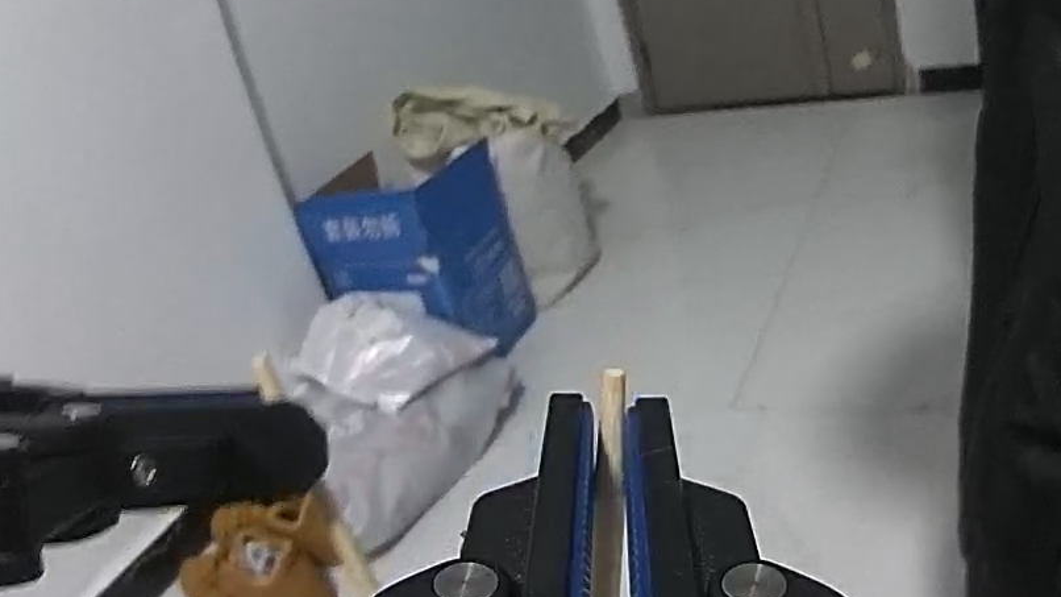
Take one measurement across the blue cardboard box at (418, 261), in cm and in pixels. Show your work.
Real size ≈ 35.7 cm
Edge pixels: (327, 290), (511, 233)
Size in pixels = sqrt((511 - 327)^2 + (290 - 233)^2) = 193 px
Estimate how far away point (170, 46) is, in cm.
114.2
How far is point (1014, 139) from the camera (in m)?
0.345
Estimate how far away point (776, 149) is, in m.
2.158
